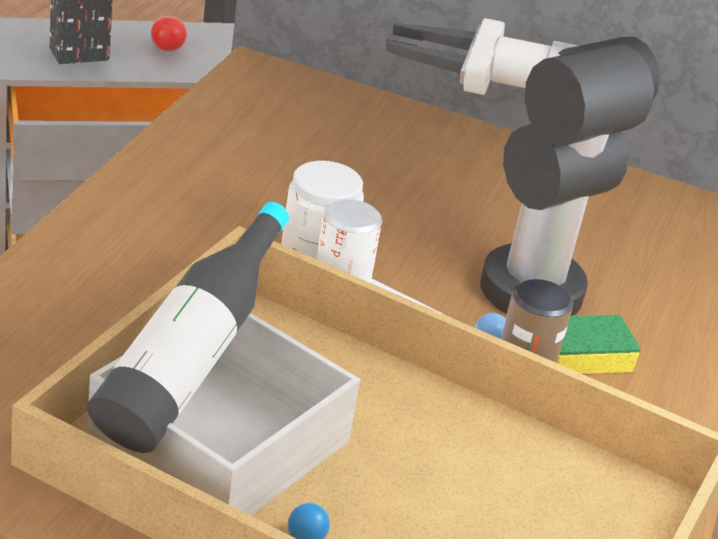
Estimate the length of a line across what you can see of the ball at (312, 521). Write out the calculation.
Real size ≈ 3.8 cm
Endpoints: (288, 521), (328, 521)
Apparent size = 328 - 288 = 40 px
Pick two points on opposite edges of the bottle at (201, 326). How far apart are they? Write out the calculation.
Real size ≈ 7.4 cm
Endpoints: (165, 300), (227, 344)
Apparent size = sqrt((227 - 165)^2 + (344 - 300)^2) = 76 px
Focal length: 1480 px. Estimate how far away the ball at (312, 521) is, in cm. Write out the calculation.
Depth = focal length * real size / apparent size = 1480 * 3.8 / 40 = 140.6 cm
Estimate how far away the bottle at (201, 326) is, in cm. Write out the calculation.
Depth = focal length * real size / apparent size = 1480 * 7.4 / 76 = 144.1 cm
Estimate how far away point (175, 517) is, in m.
1.354
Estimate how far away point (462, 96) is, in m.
2.146
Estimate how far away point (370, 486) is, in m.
1.480
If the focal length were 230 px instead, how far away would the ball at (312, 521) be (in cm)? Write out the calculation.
Depth = focal length * real size / apparent size = 230 * 3.8 / 40 = 21.9 cm
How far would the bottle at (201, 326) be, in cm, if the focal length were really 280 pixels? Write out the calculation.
Depth = focal length * real size / apparent size = 280 * 7.4 / 76 = 27.3 cm
